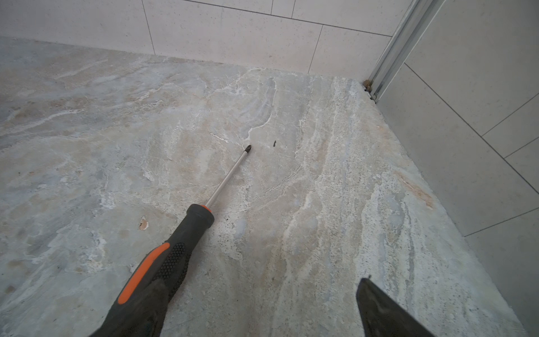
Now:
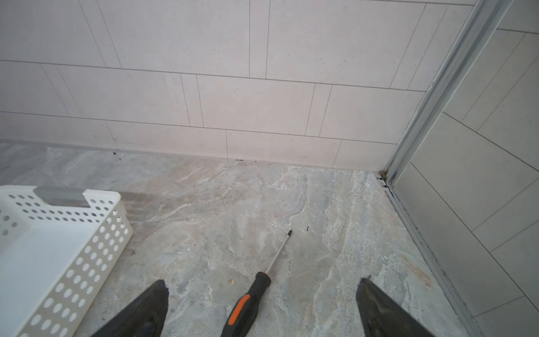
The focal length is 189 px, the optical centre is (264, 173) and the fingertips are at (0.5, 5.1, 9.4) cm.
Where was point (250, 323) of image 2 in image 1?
[170, 290]
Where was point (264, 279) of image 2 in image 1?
[199, 217]
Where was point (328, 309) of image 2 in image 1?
[306, 250]
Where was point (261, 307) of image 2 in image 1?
[197, 260]
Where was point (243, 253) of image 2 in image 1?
[169, 181]
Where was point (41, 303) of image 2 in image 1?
out of view
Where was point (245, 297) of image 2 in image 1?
[159, 249]
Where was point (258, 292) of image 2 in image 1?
[187, 238]
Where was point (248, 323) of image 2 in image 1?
[162, 291]
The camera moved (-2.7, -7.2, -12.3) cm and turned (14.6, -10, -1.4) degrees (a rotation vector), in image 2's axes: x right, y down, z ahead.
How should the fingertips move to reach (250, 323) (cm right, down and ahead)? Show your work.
Match in image 1: (170, 290)
Lens distortion: small
With the camera's turn undone = (170, 290) rotated by (-14.6, 10, 1.4) degrees = (189, 355)
Parallax in x = 189 − 250 = -61 px
Pixels from centre = 189 − 264 = -75 px
Depth = (focal length × move right − pixels from centre × move ahead) / parallax = (189 × (-2.7) − (-75) × (-12.3)) / (-61) = (-510.3 − 922.5) / (-61) = -1432.8 / (-61) = 23.5 cm
Right of the camera ≈ -1.7 cm
Down from the camera ≈ 17.5 cm
Offset = (right, down, depth) − fingertips = (-1.7, 17.5, 23.5) − (0.5, 5.1, 9.4) = (-2.2, 12.4, 14.1) cm
Between the fingers? no
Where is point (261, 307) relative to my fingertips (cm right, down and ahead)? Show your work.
Match in image 1: (197, 260)
Lens distortion: small
With the camera's turn undone = (197, 260) rotated by (-14.6, 10, 1.4) degrees = (222, 319)
Parallax in x = 222 − 261 = -39 px
Pixels from centre = 222 − 264 = -42 px
Depth = (focal length × move right − pixels from centre × move ahead) / parallax = (189 × (-2.7) − (-42) × (-12.3)) / (-39) = (-510.3 − 516.6) / (-39) = -1026.9 / (-39) = 26.3 cm
Right of the camera ≈ -0.4 cm
Down from the camera ≈ 17.4 cm
Offset = (right, down, depth) − fingertips = (-0.4, 17.4, 26.3) − (0.5, 5.1, 9.4) = (-0.9, 12.3, 16.9) cm
Between the fingers? no
